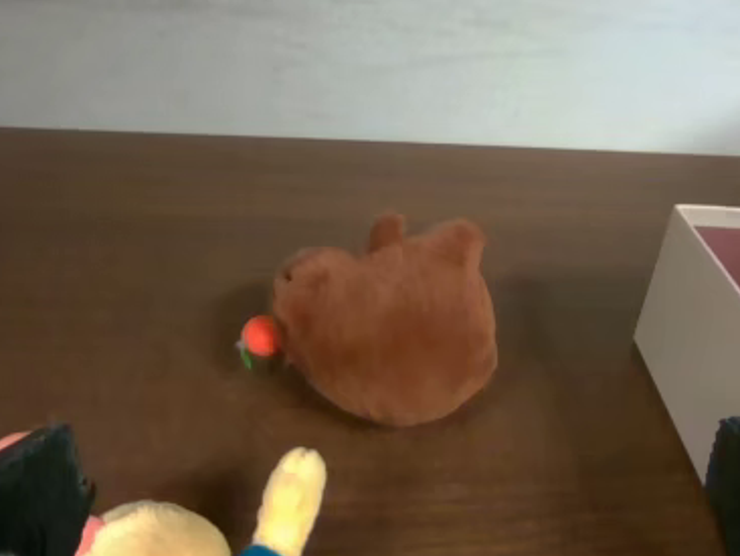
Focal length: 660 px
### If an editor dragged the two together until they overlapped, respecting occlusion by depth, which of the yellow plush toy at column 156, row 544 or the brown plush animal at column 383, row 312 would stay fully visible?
the yellow plush toy

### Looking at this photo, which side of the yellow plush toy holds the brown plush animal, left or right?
right

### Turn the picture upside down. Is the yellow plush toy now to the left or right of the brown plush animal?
right

